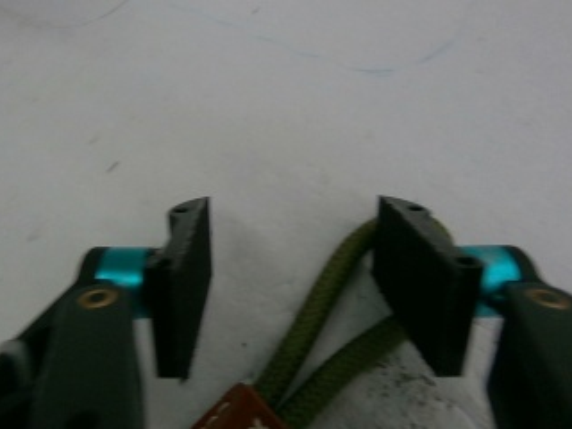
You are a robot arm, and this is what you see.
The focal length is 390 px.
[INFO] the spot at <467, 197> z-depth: 11.6 cm
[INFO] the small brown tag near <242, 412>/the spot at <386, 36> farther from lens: The spot at <386, 36>
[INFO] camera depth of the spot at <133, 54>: 14.5 cm
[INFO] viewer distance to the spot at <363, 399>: 9.1 cm
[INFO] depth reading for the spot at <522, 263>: 7.5 cm
